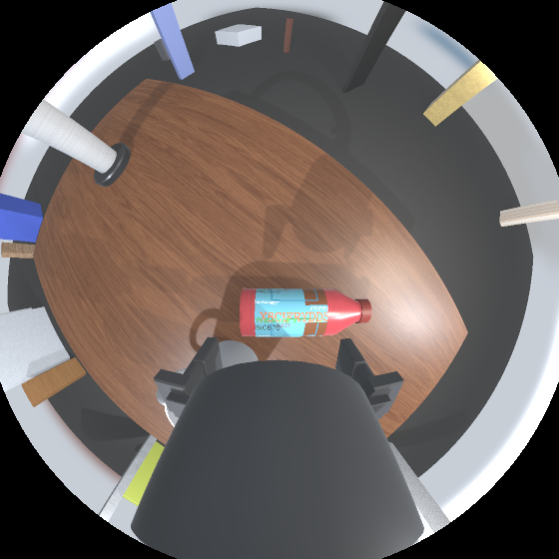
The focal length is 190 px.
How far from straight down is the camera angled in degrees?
4°

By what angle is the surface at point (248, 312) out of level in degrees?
11°

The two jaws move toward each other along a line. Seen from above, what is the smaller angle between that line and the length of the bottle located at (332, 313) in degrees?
1°

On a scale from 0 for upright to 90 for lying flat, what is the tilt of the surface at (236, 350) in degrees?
4°

